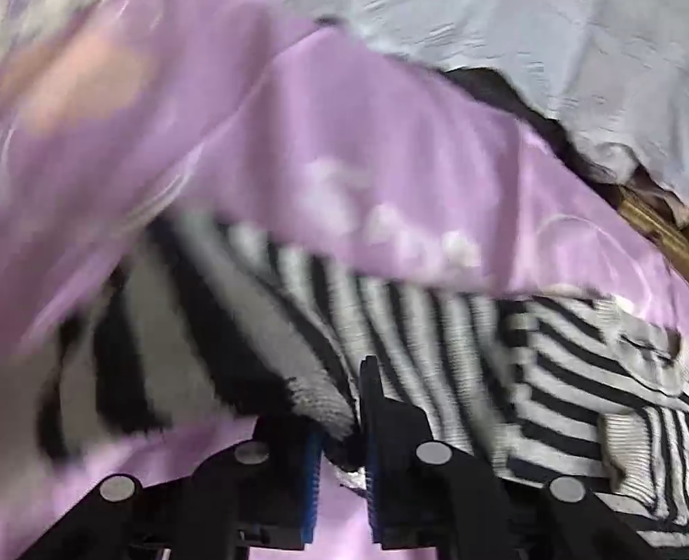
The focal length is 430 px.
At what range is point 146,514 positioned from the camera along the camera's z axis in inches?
2.51

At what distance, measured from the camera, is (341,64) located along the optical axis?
0.390m

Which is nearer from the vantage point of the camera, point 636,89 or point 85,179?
point 85,179

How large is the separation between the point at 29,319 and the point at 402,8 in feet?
1.749

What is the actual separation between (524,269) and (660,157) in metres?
0.376

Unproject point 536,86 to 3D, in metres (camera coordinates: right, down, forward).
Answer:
(0.262, -0.262, 0.504)

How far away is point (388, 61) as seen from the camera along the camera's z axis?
1.493 feet

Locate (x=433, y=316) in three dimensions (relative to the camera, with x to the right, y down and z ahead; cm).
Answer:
(5.2, 2.2, 24.9)

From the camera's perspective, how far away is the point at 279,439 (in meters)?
0.084

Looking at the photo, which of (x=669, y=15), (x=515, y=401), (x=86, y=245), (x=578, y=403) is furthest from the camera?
(x=669, y=15)

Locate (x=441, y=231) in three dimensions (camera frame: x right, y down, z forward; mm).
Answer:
(72, -36, 315)

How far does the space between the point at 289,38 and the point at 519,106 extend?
33.5 cm

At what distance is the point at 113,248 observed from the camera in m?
0.197

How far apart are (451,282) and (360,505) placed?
6.65 inches

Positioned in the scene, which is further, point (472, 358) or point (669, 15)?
point (669, 15)

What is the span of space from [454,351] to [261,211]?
0.139 metres

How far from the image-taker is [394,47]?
512 mm

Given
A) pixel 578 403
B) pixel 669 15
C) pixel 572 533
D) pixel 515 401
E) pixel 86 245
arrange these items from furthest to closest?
1. pixel 669 15
2. pixel 578 403
3. pixel 515 401
4. pixel 86 245
5. pixel 572 533

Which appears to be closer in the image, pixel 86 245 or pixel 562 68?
pixel 86 245

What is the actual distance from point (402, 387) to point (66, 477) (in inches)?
6.35

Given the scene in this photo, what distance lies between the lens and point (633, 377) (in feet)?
1.016

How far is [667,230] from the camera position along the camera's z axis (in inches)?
21.26

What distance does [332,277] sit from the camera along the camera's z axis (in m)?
0.238
